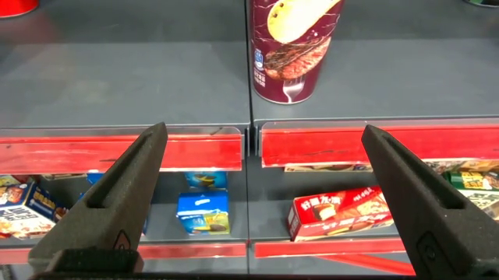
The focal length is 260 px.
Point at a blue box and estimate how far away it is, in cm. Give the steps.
Location: (203, 206)
Opposite edges: (177, 214), (227, 212)
Size in pixels = sqrt((227 - 177)^2 + (214 - 212)^2) = 50 px
Real size: about 9.6 cm
Depth = focal length * real size / size in pixels = 260 * 9.6 / 50 = 49.9 cm
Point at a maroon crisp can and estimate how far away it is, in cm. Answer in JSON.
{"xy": [293, 23], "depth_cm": 19.7}
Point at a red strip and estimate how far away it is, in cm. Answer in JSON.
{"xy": [380, 245], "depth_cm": 57.7}
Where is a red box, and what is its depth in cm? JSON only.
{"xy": [330, 214], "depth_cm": 49.6}
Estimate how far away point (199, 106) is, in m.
0.259
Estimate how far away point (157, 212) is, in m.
0.611
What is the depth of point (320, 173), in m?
0.669
